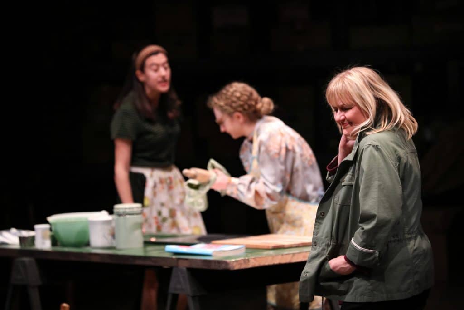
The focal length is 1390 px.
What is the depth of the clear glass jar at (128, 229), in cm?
614.8
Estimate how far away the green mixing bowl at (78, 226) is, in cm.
636.8
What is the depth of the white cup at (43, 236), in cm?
636.1
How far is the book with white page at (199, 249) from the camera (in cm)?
544.3
